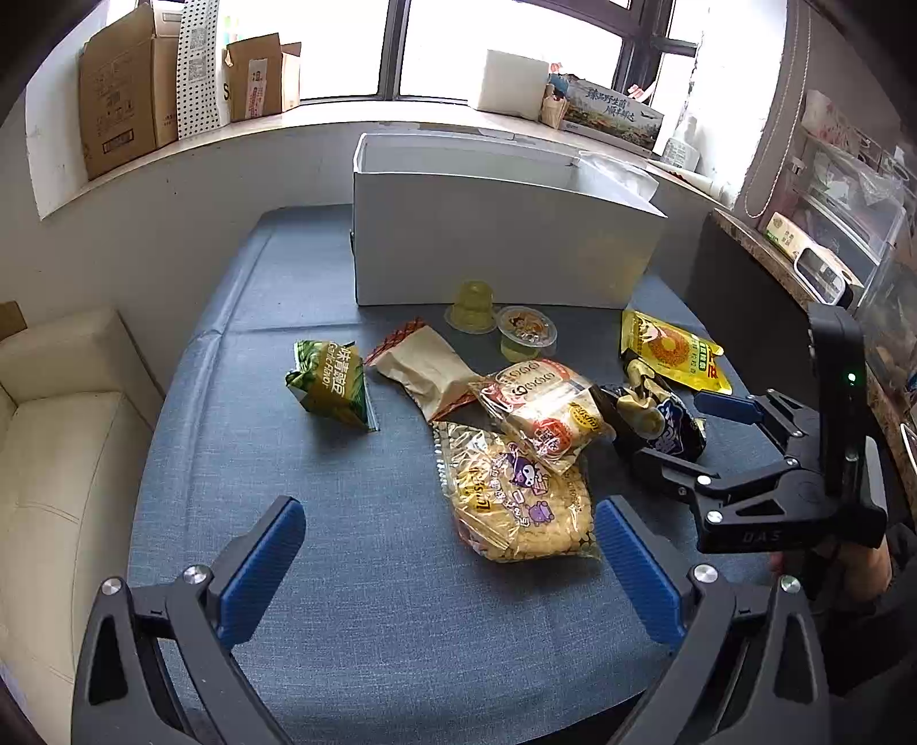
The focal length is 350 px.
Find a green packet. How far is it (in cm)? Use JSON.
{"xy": [326, 381], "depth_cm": 19.7}
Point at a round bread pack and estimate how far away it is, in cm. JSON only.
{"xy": [514, 510], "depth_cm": 17.1}
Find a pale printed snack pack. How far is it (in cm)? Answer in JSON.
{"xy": [543, 404], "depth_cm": 20.9}
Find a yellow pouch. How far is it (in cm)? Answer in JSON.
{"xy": [680, 355], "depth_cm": 29.5}
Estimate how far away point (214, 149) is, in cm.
32.6
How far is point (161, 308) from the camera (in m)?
0.496
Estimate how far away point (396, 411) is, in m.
0.231
